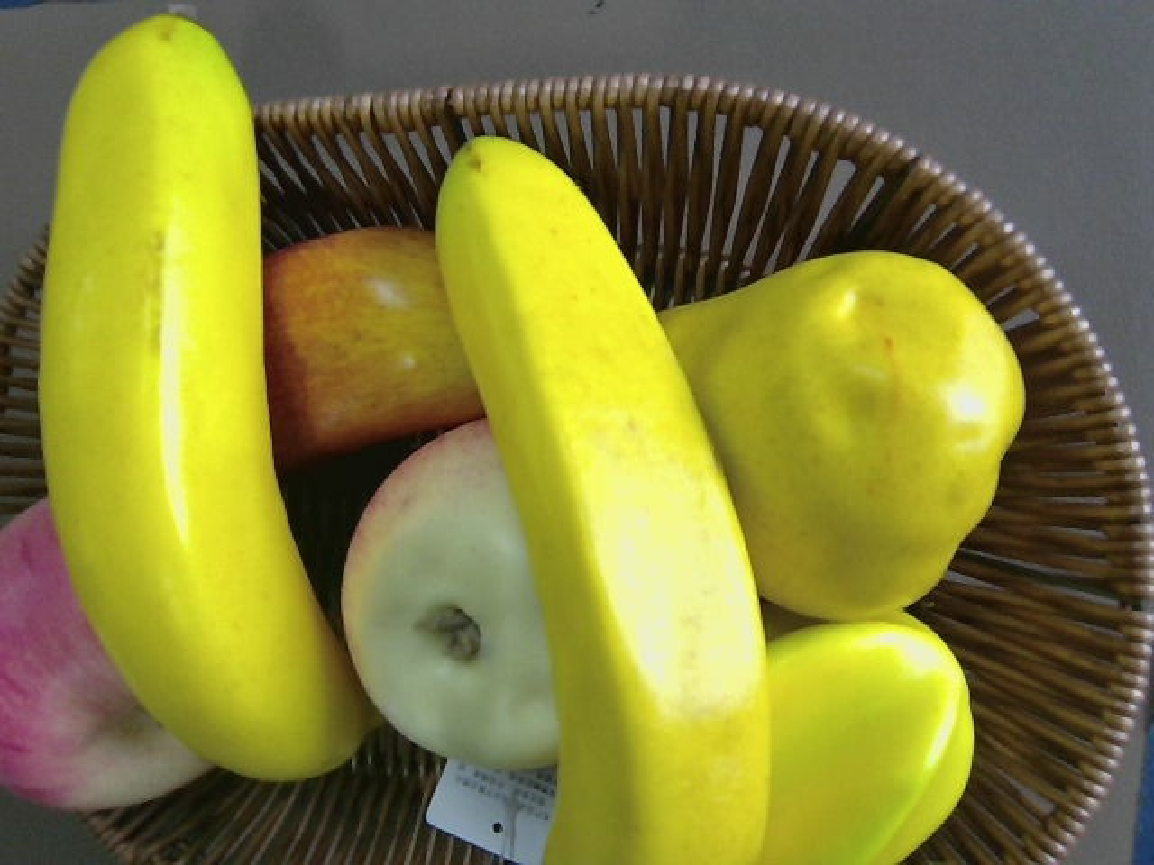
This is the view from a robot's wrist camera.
[request] How wide is the stubby yellow pear-shaped fruit at <859, 388> where the fingers would close on it? A rough figure will do.
[reply] That'd be about 59 mm.
